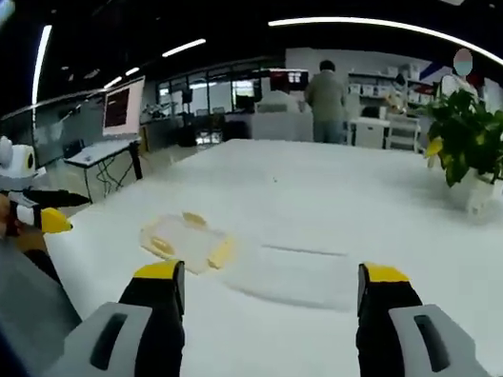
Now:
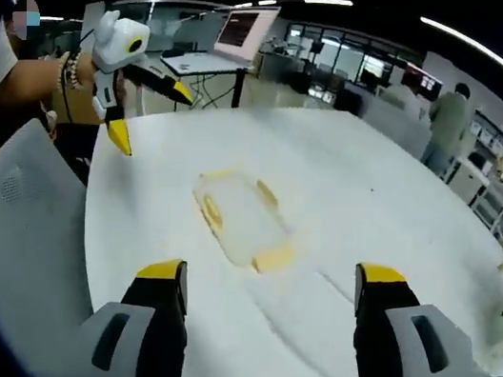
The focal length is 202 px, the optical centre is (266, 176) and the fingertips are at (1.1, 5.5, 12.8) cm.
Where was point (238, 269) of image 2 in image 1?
[202, 275]
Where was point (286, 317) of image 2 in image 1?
[256, 284]
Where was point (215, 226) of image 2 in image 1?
[169, 255]
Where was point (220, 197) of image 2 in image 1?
[163, 235]
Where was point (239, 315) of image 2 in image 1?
[221, 300]
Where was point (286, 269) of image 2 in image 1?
[236, 257]
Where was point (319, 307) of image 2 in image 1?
[277, 266]
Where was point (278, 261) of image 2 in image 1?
[227, 253]
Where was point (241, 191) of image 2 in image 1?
[176, 227]
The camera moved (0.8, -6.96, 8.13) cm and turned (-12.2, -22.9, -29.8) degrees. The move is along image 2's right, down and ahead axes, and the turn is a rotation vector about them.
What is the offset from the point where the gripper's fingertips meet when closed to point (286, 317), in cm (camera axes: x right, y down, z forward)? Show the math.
In image 1: (256, 284)
Lens distortion: too large to triangulate
Depth by eye ≈ 19.6 cm
Right of the camera ≈ 2.3 cm
Down from the camera ≈ 16.7 cm
Offset = (right, down, depth) − fingertips = (2.3, 16.7, 19.6) − (1.1, 5.5, 12.8) = (1.2, 11.2, 6.8) cm
If I closed now, would that point be between the fingertips? no
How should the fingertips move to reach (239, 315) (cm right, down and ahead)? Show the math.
In image 1: (221, 300)
Lens distortion: too large to triangulate
Depth by eye ≈ 18.7 cm
Right of the camera ≈ -3.1 cm
Down from the camera ≈ 15.7 cm
Offset = (right, down, depth) − fingertips = (-3.1, 15.7, 18.7) − (1.1, 5.5, 12.8) = (-4.2, 10.2, 5.9) cm
If I closed now, would that point be between the fingertips? no
